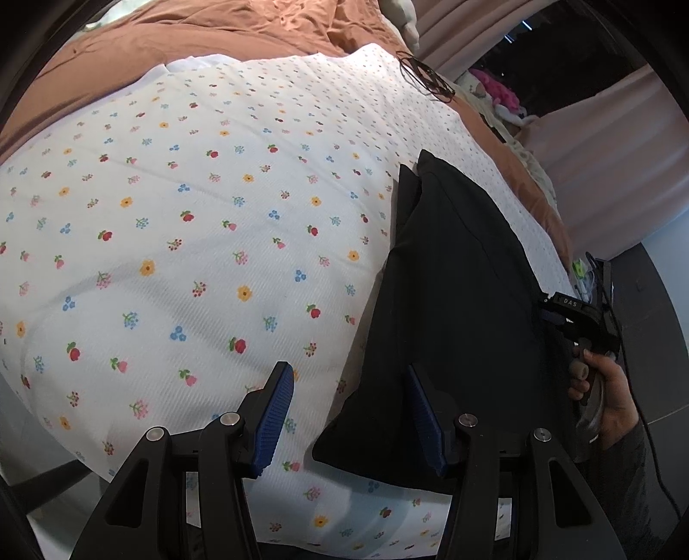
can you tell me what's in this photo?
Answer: a folded black piece of clothing lies on a white bed cover with small colorful flowers and berries, with gripper jaws in front and a hand holding a dark device on the right.
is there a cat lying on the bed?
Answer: no, there's no cat in view.
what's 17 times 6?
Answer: it's 102
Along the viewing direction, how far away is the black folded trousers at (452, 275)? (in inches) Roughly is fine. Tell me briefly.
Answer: The distance between the lens and the black folded trousers at (452, 275) is 8 in.
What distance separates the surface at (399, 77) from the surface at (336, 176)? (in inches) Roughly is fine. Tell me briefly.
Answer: From the surface at (399, 77) to the surface at (336, 176) it is 23 in.
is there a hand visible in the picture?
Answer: yes, on the right side
